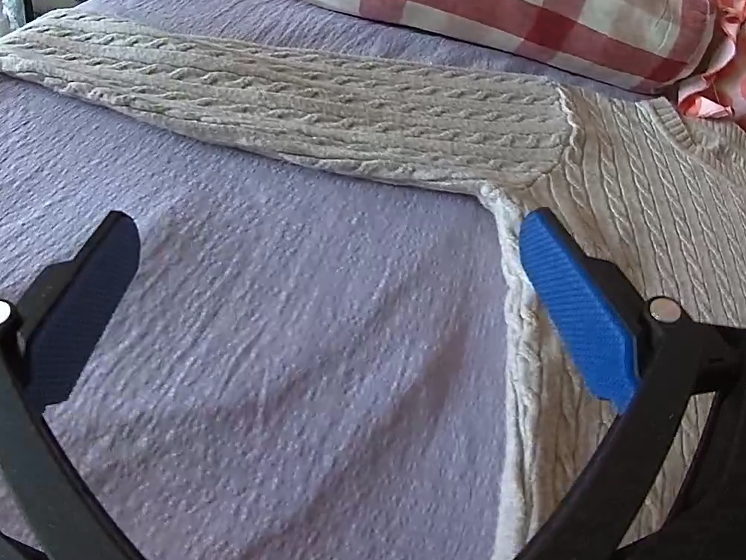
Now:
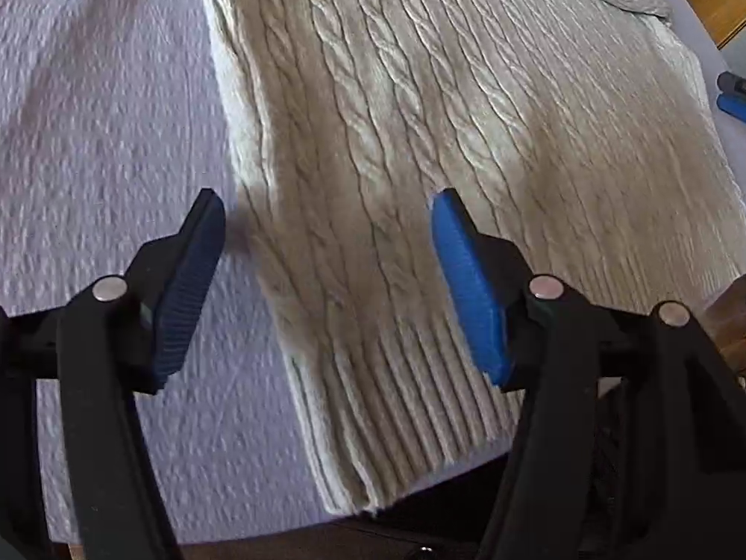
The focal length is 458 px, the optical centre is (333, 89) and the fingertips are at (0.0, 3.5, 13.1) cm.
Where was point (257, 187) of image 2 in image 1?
out of view
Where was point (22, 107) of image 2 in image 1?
[308, 506]
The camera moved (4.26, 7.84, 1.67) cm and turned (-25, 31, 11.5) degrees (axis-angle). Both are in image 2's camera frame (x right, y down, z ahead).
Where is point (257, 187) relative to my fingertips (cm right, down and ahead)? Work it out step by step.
Same point in image 1: out of view, so can't triangulate
Estimated depth ≈ 12.5 cm
Right of the camera = (x − centre x) × depth ÷ focal length = (257 − 333) × 12.5 ÷ 458 = -2.1 cm
Down from the camera = (y − centre y) × depth ÷ focal length = (187 − 89) × 12.5 ÷ 458 = 2.7 cm
Offset = (right, down, depth) − fingertips = (-2.1, 2.7, 12.5) − (0.0, 3.5, 13.1) = (-2.1, -0.8, -0.6) cm
Between the fingers? maybe
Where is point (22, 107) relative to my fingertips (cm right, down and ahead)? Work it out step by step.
Same point in image 1: (308, 506)
Lens distortion: too large to triangulate
Estimated depth ≈ 11.5 cm
Right of the camera ≈ -9.4 cm
Down from the camera ≈ 0.5 cm
Offset = (right, down, depth) − fingertips = (-9.4, 0.5, 11.5) − (0.0, 3.5, 13.1) = (-9.4, -3.0, -1.6) cm
Between the fingers? no
